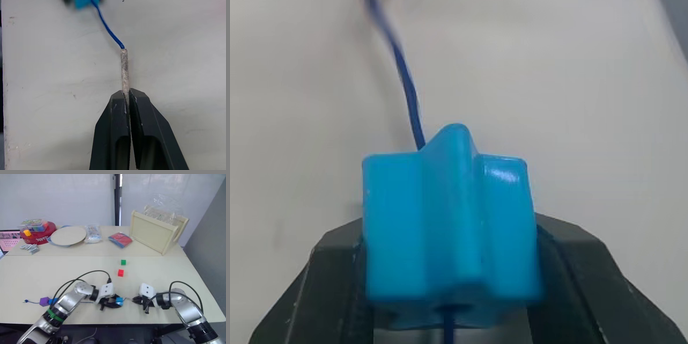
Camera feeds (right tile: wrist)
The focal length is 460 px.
camera range to the light blue block at pixel 448,228 = 0.08 meters
farther target (the spot at pixel 348,55, the spot at pixel 645,309) = the spot at pixel 348,55
measured depth of the spot at pixel 243,276 = 0.10 meters
depth reading for the spot at pixel 434,322 = 0.09 meters
distance the spot at pixel 645,309 to the spot at pixel 428,210 = 0.04 meters
larger camera distance the spot at pixel 661,43 or the spot at pixel 428,210 = the spot at pixel 661,43
